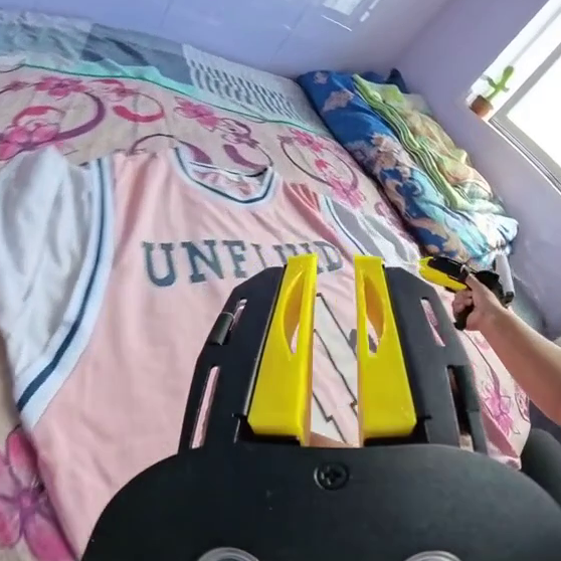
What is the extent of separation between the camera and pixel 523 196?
3.250ft

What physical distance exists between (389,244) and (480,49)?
4.860 ft

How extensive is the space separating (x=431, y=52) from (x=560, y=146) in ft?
3.17

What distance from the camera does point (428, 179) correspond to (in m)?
0.87

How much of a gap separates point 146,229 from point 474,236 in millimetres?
903

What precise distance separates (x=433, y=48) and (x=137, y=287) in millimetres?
1973

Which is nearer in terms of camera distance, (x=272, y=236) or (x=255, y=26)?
(x=272, y=236)

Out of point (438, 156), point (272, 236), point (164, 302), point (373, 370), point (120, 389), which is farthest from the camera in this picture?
point (438, 156)

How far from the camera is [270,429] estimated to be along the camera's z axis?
6.6 cm

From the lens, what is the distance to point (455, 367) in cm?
6.7

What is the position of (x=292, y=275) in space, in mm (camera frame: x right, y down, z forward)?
(4, -2, 109)

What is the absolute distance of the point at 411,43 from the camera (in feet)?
4.16

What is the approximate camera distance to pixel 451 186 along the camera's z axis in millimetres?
875

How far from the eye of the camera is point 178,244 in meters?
0.38

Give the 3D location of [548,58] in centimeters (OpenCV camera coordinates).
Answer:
(135.7, -118.2, 72.0)

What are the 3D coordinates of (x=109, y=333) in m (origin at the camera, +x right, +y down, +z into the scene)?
(-0.179, 0.056, 0.269)

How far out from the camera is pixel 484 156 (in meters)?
1.11

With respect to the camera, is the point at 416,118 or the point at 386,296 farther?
the point at 416,118

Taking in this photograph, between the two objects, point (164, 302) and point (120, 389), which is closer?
point (120, 389)

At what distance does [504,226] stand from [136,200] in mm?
1264

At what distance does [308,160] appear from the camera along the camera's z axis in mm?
762

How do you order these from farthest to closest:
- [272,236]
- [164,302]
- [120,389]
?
[272,236] > [164,302] > [120,389]

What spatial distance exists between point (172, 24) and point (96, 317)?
130.6 centimetres
